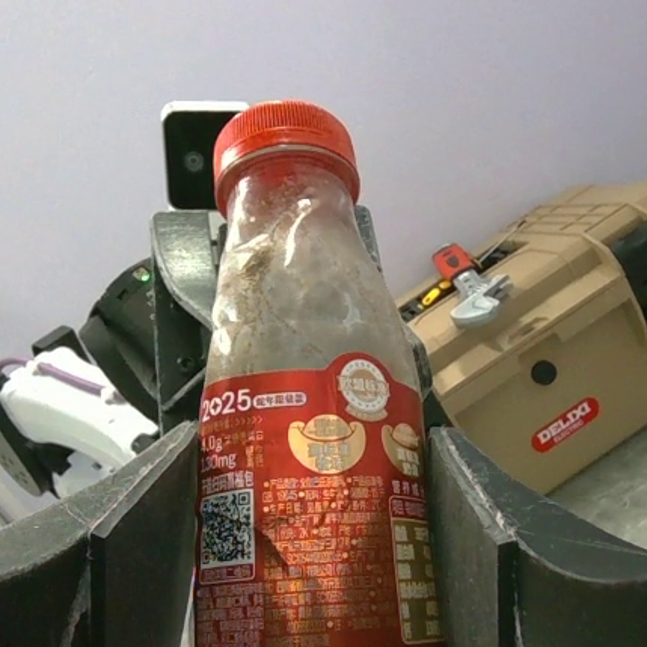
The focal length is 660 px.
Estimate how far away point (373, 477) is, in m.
0.124
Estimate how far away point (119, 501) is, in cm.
9.8
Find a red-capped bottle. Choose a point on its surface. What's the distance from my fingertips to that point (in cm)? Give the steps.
Where the fingertips would meet: pixel (322, 441), depth ~ 14.9 cm
Red-capped bottle: pixel (315, 637), depth ~ 11.1 cm
Ahead = object depth - fingertip depth = 11.1 - 14.9 = -3.8 cm
Right of the fingertips ~ 0.0 cm
Down from the fingertips ~ 2.9 cm
Distance = sqrt(ahead**2 + right**2 + down**2) = sqrt((-3.8)**2 + 0.0**2 + 2.9**2) = 4.8 cm
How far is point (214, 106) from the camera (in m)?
0.263
